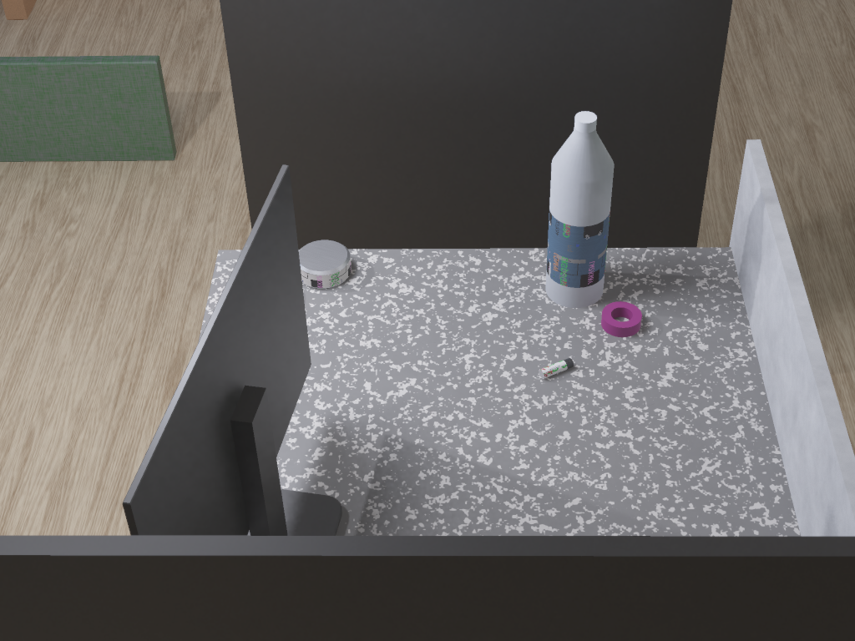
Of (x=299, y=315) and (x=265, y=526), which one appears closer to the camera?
(x=265, y=526)

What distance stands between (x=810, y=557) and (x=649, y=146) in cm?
142.8

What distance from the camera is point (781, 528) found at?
5.485ft

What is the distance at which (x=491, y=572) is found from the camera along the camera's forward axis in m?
1.054

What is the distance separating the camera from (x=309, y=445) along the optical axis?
70.74 inches

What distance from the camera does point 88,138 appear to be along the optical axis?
3.436 meters

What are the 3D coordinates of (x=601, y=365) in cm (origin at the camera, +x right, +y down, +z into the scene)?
(25.0, 6.5, 189.9)

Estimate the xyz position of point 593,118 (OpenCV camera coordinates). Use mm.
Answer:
(228, -278, 1817)

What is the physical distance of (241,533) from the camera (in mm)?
1546

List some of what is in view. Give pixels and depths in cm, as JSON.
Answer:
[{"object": "monitor", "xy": [227, 406], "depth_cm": 143.6}]

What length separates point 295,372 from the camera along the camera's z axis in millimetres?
1711

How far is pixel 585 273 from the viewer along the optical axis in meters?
1.950

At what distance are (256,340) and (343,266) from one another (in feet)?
1.726

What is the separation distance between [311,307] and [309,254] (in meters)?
0.091

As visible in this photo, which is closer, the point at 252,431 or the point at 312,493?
the point at 252,431

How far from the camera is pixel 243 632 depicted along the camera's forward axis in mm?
1115

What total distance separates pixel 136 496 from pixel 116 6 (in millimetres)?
3211

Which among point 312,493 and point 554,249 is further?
point 554,249
